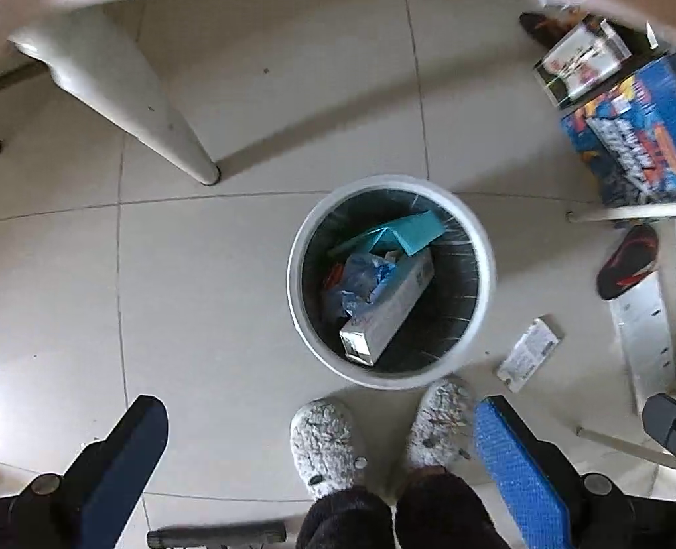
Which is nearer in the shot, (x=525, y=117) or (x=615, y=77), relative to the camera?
(x=615, y=77)

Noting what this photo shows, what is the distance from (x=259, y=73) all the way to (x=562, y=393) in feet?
2.957

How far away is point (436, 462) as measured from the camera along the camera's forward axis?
2.063ft

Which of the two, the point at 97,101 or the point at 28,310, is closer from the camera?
the point at 97,101

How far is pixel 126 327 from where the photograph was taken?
0.686 m

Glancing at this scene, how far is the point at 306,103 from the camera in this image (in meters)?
0.720

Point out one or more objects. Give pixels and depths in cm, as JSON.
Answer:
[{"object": "long white box", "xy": [385, 309], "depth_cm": 47.2}, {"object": "teal box", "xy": [418, 229], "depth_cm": 47.2}, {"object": "white flat pack", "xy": [529, 355], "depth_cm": 73.7}, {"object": "crumpled blue plastic bag", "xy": [358, 279], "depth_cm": 49.5}, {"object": "white round trash bin", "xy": [477, 259], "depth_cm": 47.7}]

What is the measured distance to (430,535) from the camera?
47.5 centimetres

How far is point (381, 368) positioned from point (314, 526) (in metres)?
0.291

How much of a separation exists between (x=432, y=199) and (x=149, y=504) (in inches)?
30.82

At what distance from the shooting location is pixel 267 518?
696 mm

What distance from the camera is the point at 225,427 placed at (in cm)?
69.5

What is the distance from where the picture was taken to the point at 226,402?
2.286 ft

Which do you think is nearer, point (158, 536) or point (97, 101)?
point (97, 101)

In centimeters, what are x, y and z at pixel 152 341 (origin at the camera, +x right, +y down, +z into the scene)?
(-34.2, 12.3, 69.0)

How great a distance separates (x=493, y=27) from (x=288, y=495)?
109.4 cm

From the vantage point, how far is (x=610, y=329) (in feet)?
2.485

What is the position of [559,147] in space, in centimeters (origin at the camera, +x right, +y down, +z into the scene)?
(48.3, -27.7, 75.8)
